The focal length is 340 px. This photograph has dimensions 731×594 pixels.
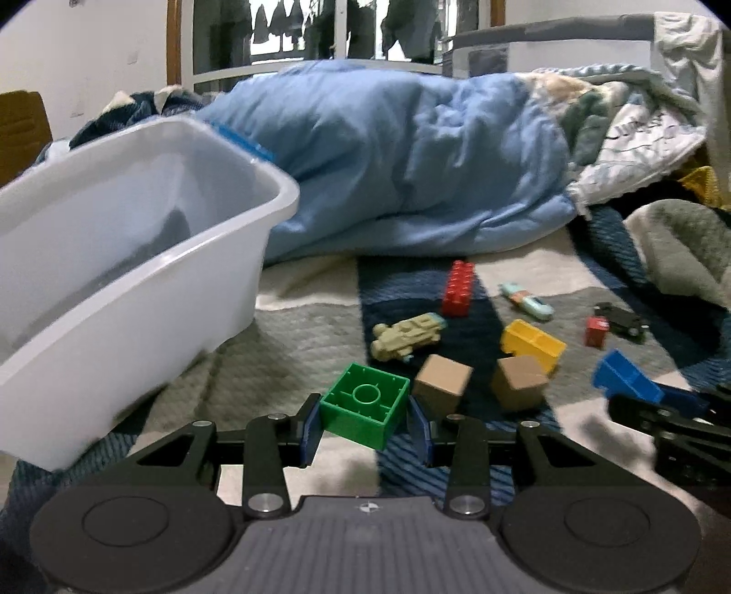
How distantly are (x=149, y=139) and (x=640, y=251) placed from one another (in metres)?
0.56

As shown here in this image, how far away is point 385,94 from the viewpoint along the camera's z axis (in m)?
0.29

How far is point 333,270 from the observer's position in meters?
0.37

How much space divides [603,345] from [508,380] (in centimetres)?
14.2

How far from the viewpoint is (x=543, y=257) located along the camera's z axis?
1.256 feet

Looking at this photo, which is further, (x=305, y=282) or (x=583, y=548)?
(x=305, y=282)

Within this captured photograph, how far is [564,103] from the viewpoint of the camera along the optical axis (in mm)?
345

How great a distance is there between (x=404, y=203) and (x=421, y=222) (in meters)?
0.03

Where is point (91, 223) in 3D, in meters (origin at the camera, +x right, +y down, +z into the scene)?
(-0.246, -0.091, 0.222)

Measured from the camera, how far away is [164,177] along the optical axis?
0.857ft

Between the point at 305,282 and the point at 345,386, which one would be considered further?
the point at 305,282

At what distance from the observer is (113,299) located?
0.12 m

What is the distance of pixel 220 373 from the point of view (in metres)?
0.25

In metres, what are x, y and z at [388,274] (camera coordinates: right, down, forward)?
(0.024, -0.055, 0.365)

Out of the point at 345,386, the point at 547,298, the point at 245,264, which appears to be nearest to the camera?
the point at 345,386

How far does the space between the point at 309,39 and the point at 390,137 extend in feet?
8.26

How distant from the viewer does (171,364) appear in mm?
218

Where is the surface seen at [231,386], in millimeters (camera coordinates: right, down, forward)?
(-99, 46, 236)

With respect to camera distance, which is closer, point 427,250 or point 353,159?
point 353,159

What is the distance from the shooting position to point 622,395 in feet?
0.53

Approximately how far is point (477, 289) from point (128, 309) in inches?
12.35

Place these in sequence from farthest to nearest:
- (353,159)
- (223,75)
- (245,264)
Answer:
(223,75), (353,159), (245,264)
